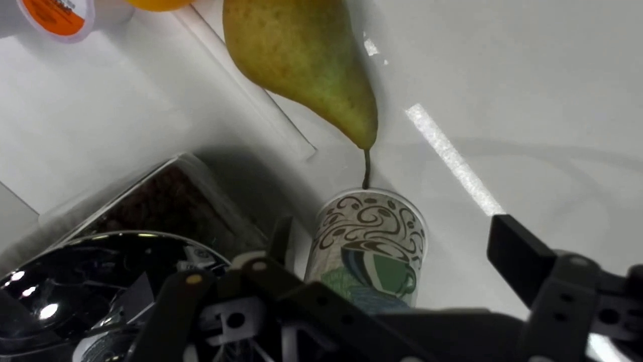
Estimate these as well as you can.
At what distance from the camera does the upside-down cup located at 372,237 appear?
22.2 cm
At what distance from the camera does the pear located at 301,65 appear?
17.9 cm
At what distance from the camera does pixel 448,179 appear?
24.7 cm
